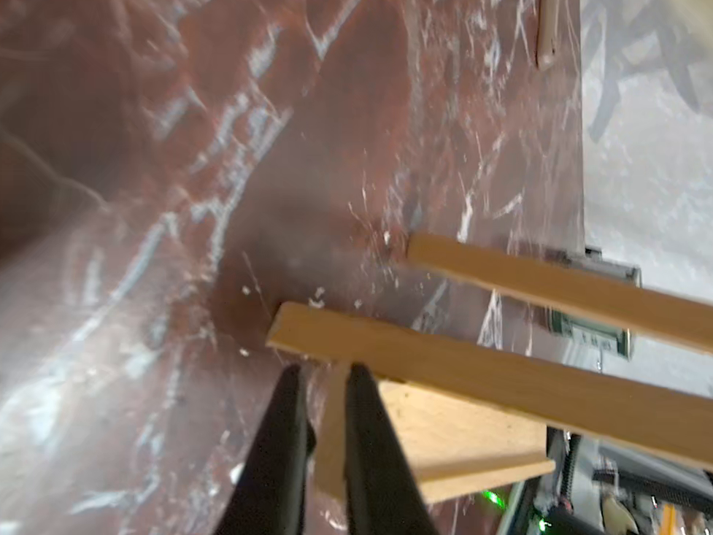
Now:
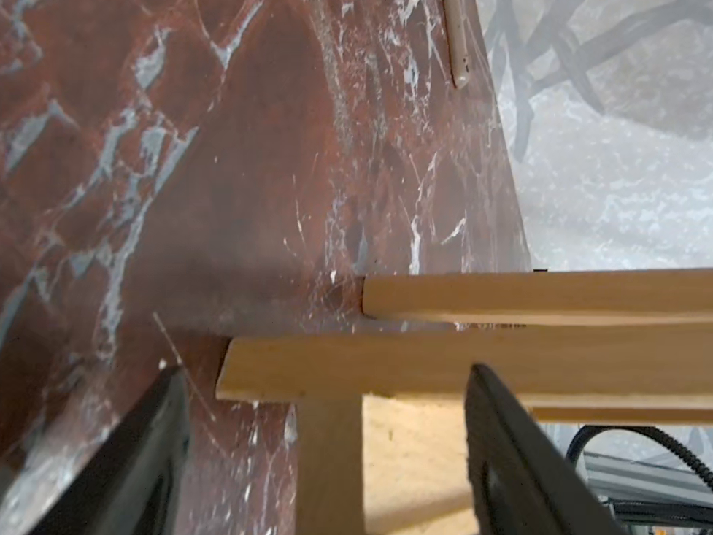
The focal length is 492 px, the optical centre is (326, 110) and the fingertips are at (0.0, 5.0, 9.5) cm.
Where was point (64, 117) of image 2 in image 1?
[196, 101]
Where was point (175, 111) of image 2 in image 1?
[276, 95]
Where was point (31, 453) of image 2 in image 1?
[157, 337]
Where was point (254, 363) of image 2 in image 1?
[298, 327]
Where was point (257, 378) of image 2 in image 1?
[300, 339]
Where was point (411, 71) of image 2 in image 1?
[493, 53]
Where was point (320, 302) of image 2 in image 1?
[371, 257]
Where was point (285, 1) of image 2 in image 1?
out of view
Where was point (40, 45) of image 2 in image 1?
[185, 45]
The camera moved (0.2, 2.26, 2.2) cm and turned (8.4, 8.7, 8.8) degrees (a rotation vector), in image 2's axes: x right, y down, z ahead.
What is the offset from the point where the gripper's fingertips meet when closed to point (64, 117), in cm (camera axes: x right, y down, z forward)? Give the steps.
Same point in image 1: (196, 101)
Lens distortion: small
With the camera's turn undone = (196, 101) rotated by (-8.4, -8.7, -8.8) degrees = (116, 202)
Parallax in y = 202 - 117 = 85 px
Pixels from centre = 202 - 110 = 92 px
Depth = (focal length * move down - pixels from centre * move ahead) / parallax = (492 * 2.26 - 92 * 2.2) / 85 = (1111.92 - 202.4) / 85 = 909.52 / 85 = 10.7 cm
Right of the camera = (x - centre x) * depth / focal length = (64 - 326) * 10.7 / 492 = -5.7 cm
Down from the camera = (y - centre y) * depth / focal length = (117 - 110) * 10.7 / 492 = 0.2 cm
From the fingertips = (right, down, depth) - fingertips = (-5.7, 0.2, 10.7) - (0.0, 5.0, 9.5) = (-5.7, -4.8, 1.2) cm
Is that point where the fingertips would close? no
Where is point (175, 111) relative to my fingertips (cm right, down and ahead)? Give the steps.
Same point in image 1: (276, 95)
Lens distortion: small
With the camera's turn undone = (276, 95) rotated by (-8.4, -8.7, -8.8) degrees = (202, 182)
Parallax in y = 182 - 111 = 71 px
Pixels from centre = 182 - 110 = 72 px
Depth = (focal length * move down - pixels from centre * move ahead) / parallax = (492 * 2.26 - 72 * 2.2) / 71 = (1111.92 - 158.4) / 71 = 953.52 / 71 = 13.4 cm
Right of the camera = (x - centre x) * depth / focal length = (175 - 326) * 13.4 / 492 = -4.1 cm
Down from the camera = (y - centre y) * depth / focal length = (111 - 110) * 13.4 / 492 = 0.0 cm
From the fingertips = (right, down, depth) - fingertips = (-4.1, 0.0, 13.4) - (0.0, 5.0, 9.5) = (-4.1, -5.0, 3.9) cm
Is that point where the fingertips would close? no
